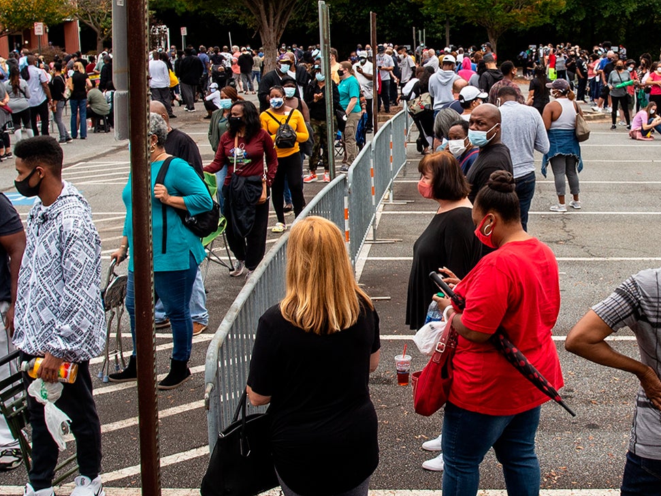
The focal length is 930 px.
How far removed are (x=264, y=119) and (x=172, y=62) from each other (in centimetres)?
1687

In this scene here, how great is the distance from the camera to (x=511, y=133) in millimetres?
9668

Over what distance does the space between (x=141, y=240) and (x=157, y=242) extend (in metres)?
3.19

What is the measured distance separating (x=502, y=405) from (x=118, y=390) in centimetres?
356

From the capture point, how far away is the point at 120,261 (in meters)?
6.53

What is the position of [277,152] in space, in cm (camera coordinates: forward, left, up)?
(1082, 64, 113)

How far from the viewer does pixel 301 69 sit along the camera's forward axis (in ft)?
67.9

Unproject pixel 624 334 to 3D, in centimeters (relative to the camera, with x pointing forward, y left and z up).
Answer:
(839, -253, -72)

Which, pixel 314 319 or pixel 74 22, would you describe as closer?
pixel 314 319

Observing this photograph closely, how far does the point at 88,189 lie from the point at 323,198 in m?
8.52

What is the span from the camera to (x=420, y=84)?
19887 mm

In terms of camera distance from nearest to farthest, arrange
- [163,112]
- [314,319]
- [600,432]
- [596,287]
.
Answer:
[314,319] < [600,432] < [163,112] < [596,287]

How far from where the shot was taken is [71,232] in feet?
15.3

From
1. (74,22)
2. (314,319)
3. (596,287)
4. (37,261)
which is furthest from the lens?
(74,22)

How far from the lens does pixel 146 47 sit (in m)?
3.21

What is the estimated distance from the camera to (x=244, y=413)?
3762 mm

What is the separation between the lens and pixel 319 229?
3.41 metres

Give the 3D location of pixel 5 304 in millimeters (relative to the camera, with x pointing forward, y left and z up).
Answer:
(5256, 1876, -323)

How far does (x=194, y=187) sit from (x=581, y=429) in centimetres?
299

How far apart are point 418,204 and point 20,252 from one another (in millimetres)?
9492

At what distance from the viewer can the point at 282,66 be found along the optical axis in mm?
29865

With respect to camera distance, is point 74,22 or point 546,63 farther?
point 74,22

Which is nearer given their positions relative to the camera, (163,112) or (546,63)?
(163,112)
